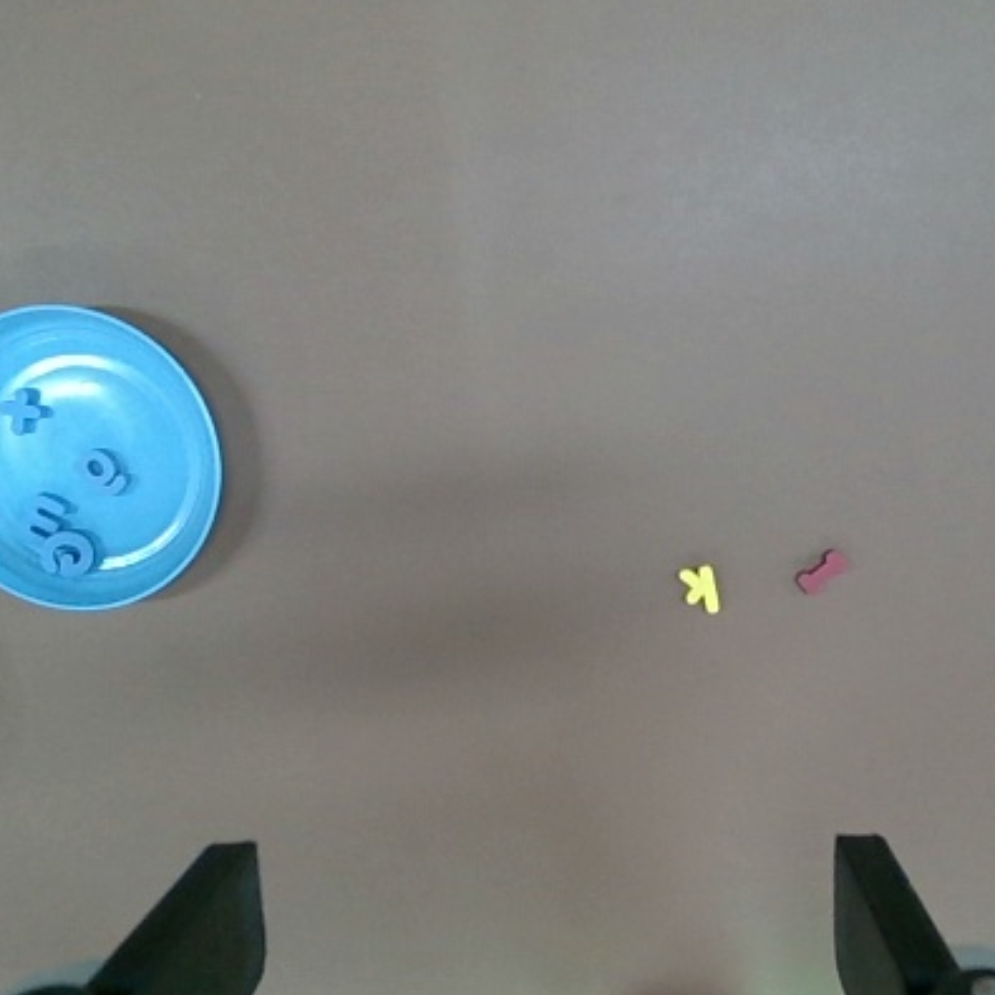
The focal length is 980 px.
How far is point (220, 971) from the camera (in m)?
0.132
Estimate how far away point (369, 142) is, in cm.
60.5
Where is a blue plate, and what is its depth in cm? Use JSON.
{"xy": [66, 447], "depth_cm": 63.7}
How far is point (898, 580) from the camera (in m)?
0.660
